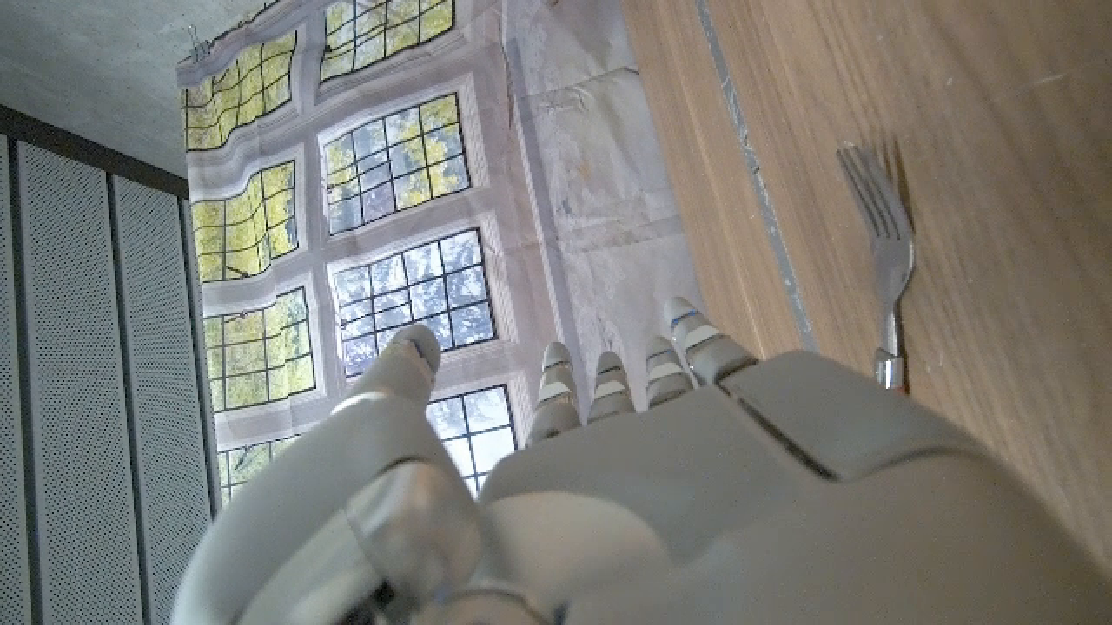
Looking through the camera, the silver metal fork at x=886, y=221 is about 172 millimeters away.
